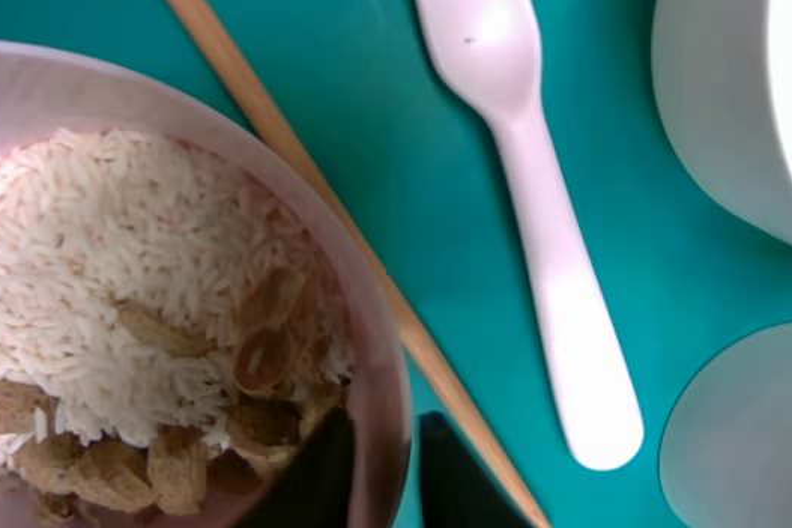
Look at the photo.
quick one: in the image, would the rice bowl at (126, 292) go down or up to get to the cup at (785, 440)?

Down.

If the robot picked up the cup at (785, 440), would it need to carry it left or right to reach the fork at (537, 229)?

Left.

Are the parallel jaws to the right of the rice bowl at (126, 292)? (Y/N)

Y.

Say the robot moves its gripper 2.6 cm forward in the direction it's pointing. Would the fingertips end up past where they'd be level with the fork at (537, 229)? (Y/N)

N.

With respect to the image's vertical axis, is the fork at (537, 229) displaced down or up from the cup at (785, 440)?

Up.

